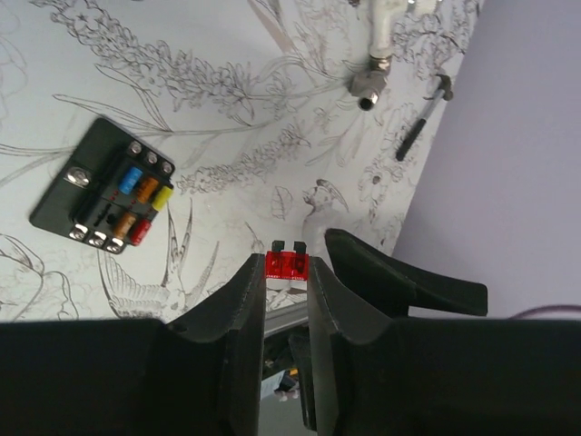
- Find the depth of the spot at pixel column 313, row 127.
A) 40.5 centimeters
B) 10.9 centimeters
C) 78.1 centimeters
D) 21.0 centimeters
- A
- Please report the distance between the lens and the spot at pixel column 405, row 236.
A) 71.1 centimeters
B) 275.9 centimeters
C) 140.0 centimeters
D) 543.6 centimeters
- A
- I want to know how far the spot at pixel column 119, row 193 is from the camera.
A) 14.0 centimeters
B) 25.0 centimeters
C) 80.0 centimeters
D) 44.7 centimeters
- B
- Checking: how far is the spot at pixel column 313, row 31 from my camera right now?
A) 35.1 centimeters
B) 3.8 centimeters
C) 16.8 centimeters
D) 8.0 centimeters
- A
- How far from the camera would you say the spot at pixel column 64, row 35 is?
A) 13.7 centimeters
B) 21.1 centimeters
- B
